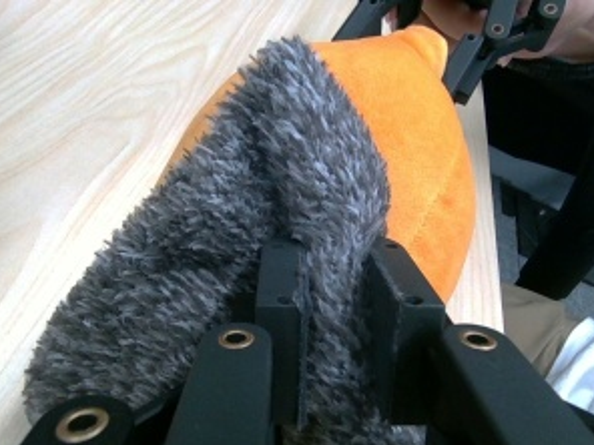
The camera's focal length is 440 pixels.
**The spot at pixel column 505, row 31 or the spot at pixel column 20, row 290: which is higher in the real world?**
spot at pixel column 505, row 31

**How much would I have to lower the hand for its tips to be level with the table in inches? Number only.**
3.4

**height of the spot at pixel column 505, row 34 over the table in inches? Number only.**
4.5

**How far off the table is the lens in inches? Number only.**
6.8

